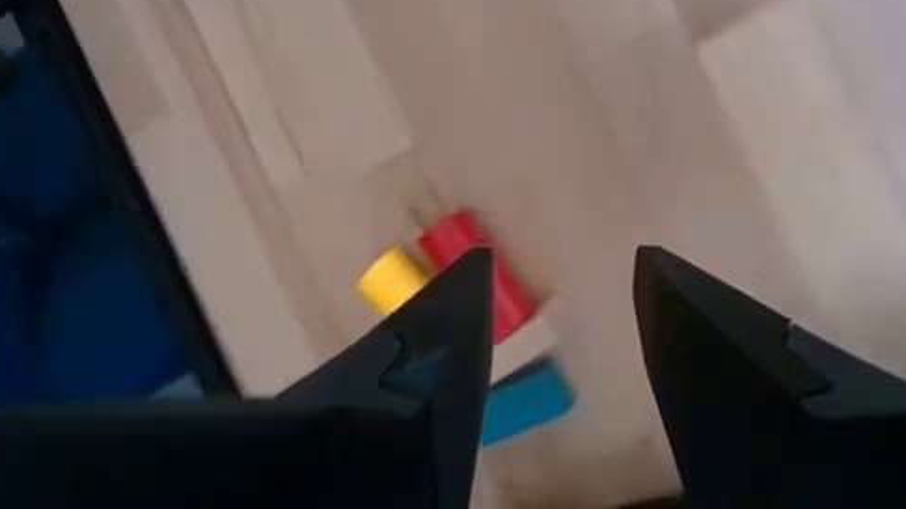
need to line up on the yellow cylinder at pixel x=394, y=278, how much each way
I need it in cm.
left 6.6, down 9.4
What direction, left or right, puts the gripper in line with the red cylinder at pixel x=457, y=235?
left
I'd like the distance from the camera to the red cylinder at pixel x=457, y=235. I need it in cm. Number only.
28.0
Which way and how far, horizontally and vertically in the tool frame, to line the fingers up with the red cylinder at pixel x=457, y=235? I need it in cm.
left 3.5, down 7.1
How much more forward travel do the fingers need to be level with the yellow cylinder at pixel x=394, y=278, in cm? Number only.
15.7
